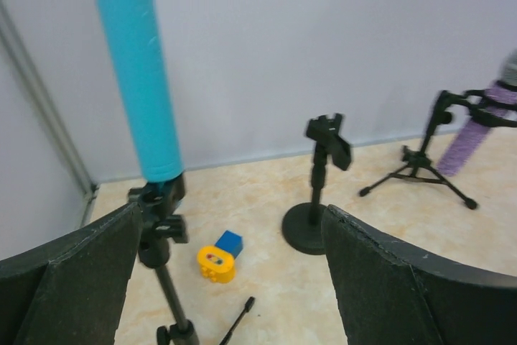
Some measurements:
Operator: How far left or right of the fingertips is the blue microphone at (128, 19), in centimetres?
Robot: Left by 5.6 cm.
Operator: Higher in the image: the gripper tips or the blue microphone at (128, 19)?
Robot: The blue microphone at (128, 19).
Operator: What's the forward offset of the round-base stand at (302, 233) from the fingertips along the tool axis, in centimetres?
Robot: ~18.1 cm.
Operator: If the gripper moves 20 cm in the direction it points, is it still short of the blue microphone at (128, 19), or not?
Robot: No.
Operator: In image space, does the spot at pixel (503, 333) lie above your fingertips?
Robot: No.
